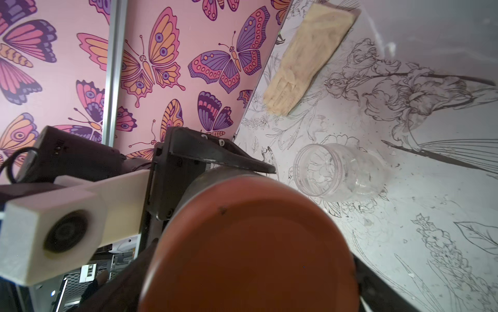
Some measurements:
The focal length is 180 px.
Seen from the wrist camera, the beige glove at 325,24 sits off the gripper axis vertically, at 14.9 centimeters up.
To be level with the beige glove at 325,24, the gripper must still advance 38.2 centimeters.
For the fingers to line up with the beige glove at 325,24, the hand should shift 16.8 centimeters right.
